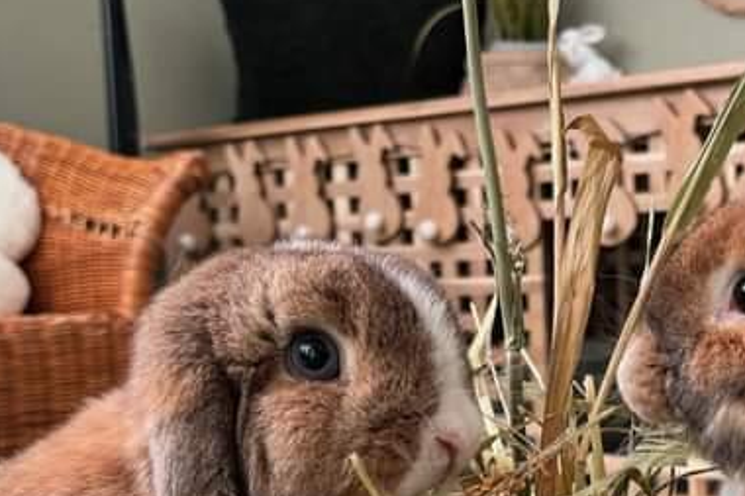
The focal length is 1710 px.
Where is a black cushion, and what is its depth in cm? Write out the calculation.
Position in the image: (340, 38)
Endpoints: (232, 38), (463, 38)
Apparent size = 463 − 232 = 231 px
Real size ≈ 35.6 cm
Depth = focal length × real size ÷ apparent size = 1710 × 35.6 ÷ 231 = 263.5 cm
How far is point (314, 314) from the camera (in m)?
1.11
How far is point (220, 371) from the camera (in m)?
1.10
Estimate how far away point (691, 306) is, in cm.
114.0
